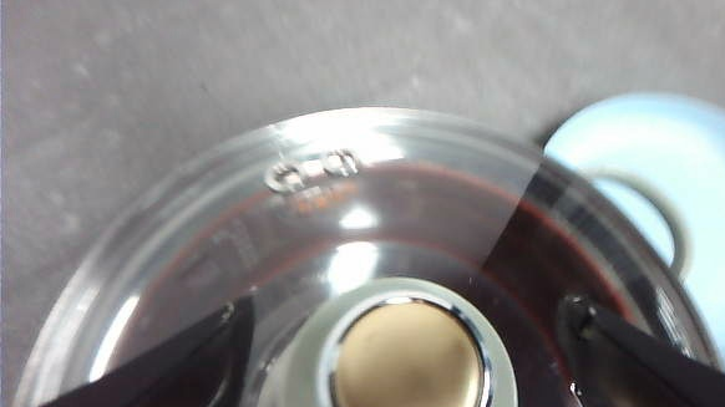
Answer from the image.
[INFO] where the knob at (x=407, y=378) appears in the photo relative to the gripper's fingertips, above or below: below
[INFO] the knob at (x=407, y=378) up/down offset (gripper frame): down: 26 mm
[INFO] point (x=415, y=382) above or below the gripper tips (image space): below
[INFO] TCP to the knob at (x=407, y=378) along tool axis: 1 centimeter
